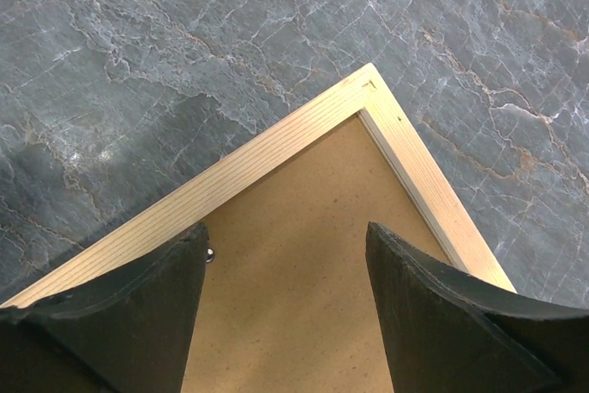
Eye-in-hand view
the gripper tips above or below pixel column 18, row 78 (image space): below
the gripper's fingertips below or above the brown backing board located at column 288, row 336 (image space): above
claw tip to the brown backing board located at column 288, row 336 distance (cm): 5.6
